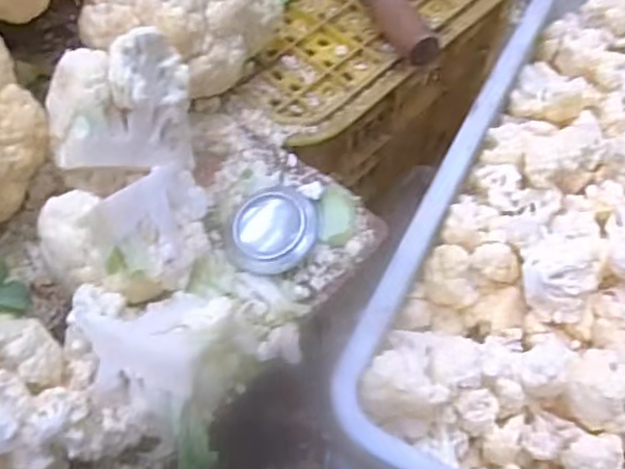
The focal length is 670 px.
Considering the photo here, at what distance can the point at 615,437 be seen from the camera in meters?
0.421

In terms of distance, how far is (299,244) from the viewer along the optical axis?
44.3 cm

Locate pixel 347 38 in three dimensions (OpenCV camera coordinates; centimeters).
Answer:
(2.8, -16.9, 59.4)

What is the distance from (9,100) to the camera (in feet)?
1.422

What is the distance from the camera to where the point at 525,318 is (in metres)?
0.494

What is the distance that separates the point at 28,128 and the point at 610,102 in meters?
0.453

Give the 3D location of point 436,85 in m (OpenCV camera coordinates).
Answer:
(0.118, -0.144, 0.673)

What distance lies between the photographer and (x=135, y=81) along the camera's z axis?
1.355 feet

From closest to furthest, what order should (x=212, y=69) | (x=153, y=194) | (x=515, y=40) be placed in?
(x=153, y=194) → (x=212, y=69) → (x=515, y=40)

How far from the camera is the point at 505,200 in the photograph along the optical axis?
1.706 ft

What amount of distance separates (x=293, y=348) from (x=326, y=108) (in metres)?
0.213

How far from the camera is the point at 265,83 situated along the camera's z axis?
56.2 centimetres

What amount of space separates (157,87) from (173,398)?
0.207 meters

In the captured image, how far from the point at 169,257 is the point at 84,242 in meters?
0.051

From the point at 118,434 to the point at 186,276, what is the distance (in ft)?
0.360

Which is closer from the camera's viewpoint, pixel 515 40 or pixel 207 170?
pixel 207 170

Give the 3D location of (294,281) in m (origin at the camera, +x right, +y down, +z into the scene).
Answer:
(-0.014, 0.032, 0.456)

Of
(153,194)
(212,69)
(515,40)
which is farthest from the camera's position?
(515,40)

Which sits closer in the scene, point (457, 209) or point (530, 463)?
point (530, 463)

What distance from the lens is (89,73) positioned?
0.409 meters

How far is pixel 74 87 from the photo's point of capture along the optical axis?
0.407 m

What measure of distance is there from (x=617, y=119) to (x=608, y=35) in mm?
106

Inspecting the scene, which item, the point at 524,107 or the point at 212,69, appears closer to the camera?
the point at 212,69
